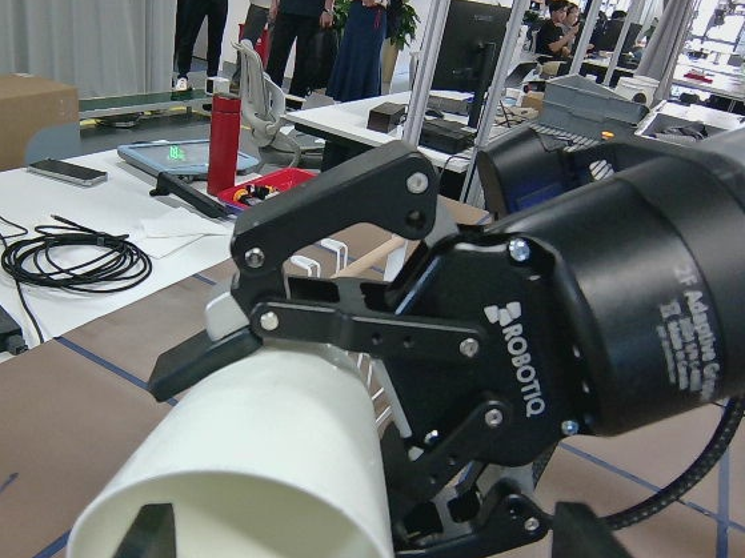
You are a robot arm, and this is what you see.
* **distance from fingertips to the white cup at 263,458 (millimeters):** 46
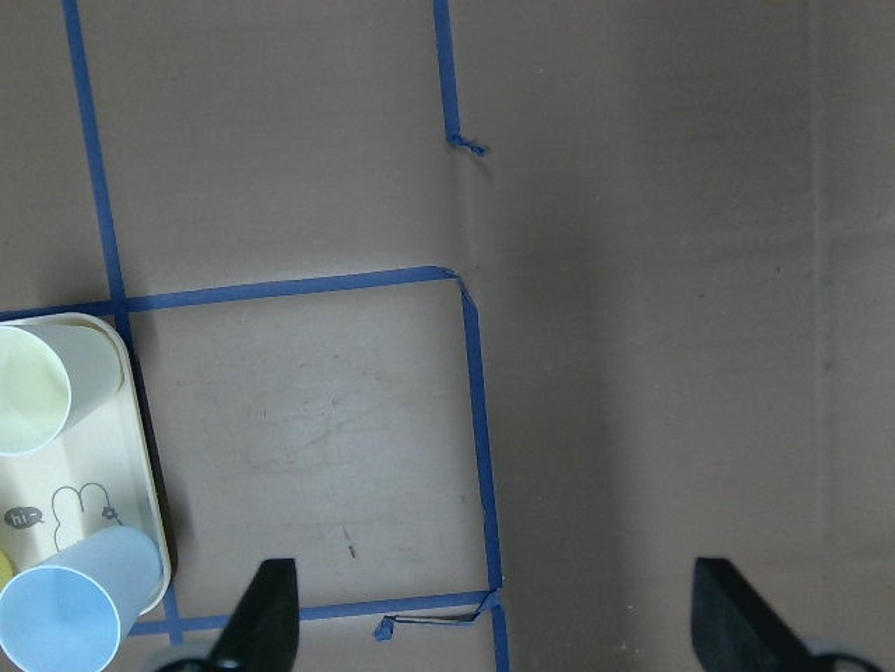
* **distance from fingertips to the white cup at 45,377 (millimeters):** 422
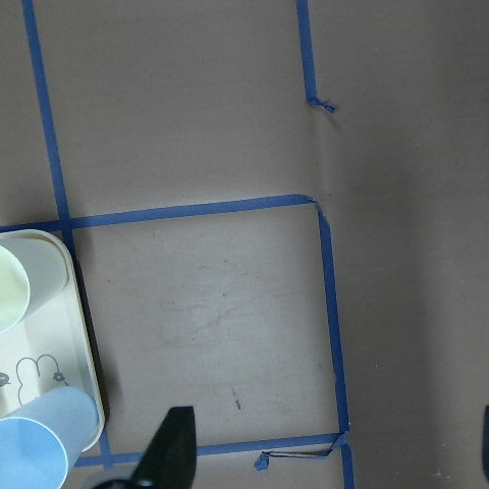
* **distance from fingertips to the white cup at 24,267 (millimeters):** 318
